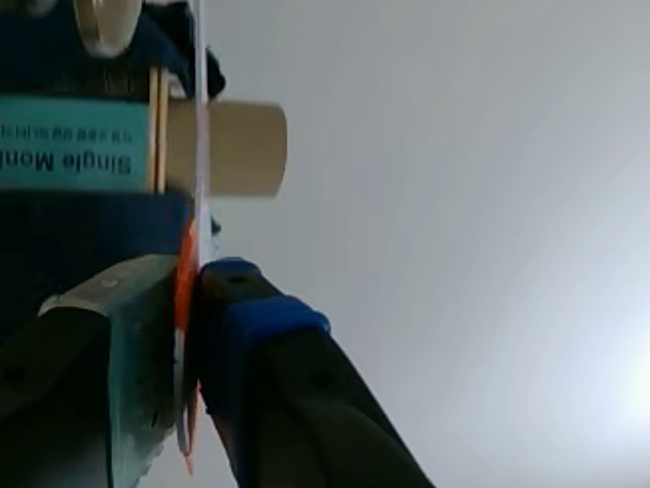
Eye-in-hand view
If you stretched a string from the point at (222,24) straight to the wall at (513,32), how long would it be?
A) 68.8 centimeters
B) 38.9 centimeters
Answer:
B
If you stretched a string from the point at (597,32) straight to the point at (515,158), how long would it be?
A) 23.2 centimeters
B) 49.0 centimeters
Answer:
A
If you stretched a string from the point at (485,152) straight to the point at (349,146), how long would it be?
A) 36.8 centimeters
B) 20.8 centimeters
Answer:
B
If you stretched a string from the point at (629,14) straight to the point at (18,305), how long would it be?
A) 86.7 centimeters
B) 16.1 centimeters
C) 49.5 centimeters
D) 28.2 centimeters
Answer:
A
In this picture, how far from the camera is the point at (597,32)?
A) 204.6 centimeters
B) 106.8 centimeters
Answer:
B
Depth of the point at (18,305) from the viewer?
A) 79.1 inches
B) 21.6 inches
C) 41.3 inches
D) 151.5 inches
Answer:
B
